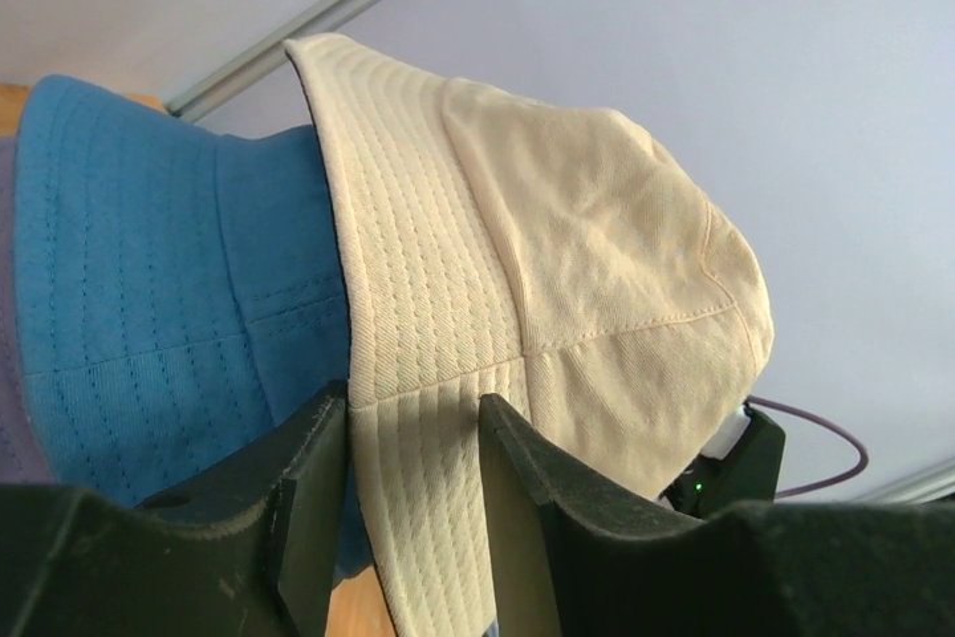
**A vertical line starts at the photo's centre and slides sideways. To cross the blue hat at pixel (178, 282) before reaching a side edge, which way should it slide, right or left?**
left

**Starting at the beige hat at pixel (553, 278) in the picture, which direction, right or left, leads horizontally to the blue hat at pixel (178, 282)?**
left

